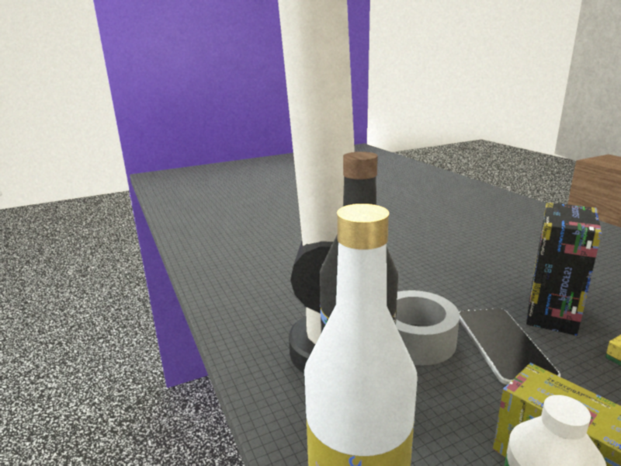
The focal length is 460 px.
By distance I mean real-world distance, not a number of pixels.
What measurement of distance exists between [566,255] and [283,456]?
44.4 centimetres

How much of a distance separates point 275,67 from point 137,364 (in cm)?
139.1

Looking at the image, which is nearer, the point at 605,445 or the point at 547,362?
the point at 605,445

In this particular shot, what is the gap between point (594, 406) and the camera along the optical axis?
416mm

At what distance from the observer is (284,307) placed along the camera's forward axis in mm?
737

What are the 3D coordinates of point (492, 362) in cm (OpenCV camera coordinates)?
(23.4, 16.6, 58.6)

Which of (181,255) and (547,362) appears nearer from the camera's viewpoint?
(547,362)

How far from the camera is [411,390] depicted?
291 millimetres

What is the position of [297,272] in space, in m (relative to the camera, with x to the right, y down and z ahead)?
(-0.015, 0.046, 0.527)

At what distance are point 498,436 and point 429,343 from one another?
5.64 inches

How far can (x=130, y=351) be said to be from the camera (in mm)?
2111

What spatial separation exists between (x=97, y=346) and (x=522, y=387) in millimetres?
2128

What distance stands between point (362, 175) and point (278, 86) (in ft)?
4.45

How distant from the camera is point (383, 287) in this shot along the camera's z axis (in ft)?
0.91

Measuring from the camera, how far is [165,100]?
1.50 meters

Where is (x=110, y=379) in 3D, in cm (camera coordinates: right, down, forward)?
(-84.8, 62.0, 193.7)

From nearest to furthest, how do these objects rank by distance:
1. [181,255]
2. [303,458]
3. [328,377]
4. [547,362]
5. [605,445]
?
1. [328,377]
2. [605,445]
3. [303,458]
4. [547,362]
5. [181,255]

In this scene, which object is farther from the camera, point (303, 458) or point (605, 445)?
point (303, 458)

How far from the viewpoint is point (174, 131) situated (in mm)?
1547

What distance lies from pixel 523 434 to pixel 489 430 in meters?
0.16

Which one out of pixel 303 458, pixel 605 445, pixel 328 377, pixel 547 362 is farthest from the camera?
pixel 547 362

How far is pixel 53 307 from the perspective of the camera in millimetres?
2485

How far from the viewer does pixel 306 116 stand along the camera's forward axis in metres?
0.47
